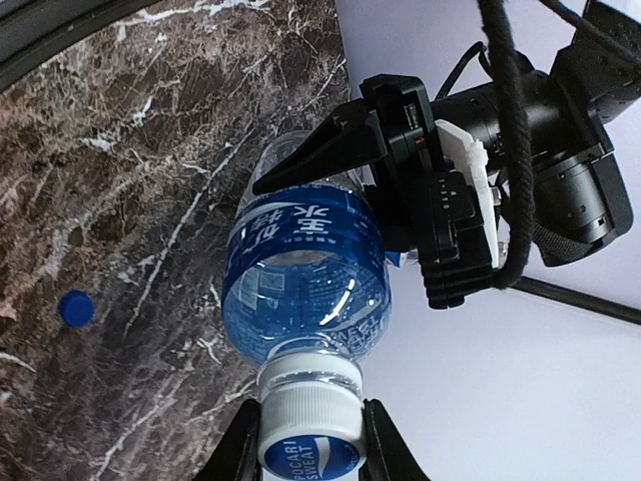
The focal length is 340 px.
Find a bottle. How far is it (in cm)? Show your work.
Position in the image: (305, 291)
Endpoints: (222, 305), (390, 305)
Span in the image = 390 − 222 = 168 px
Real span ≈ 6.2 cm
Distance = focal length × real span ÷ span in the image = 340 × 6.2 ÷ 168 = 12.5 cm
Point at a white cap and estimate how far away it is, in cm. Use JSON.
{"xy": [312, 430], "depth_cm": 7.2}
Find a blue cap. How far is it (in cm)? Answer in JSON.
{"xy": [76, 310], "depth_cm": 24.0}
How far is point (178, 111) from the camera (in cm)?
29.3
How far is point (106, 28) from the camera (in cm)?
20.1
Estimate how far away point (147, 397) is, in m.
0.339
